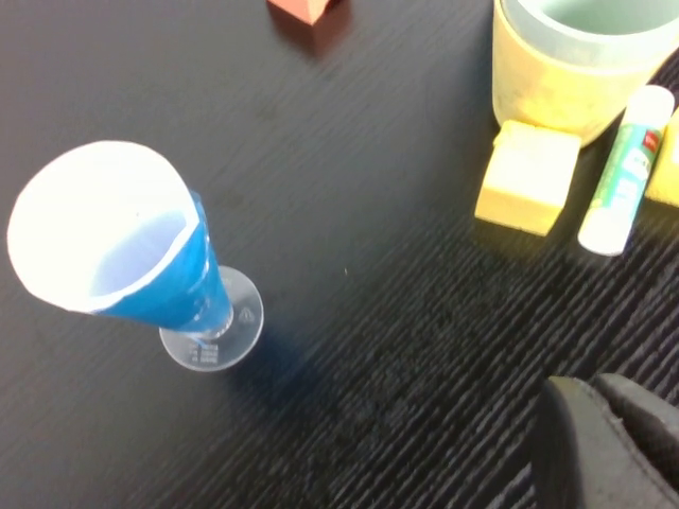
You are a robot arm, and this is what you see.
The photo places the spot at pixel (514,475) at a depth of 284 millimeters.
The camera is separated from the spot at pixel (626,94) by 275 millimeters.
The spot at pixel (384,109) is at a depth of 360 millimeters.
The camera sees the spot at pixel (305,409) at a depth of 303 millimeters.
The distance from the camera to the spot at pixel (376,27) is 381 millimeters.
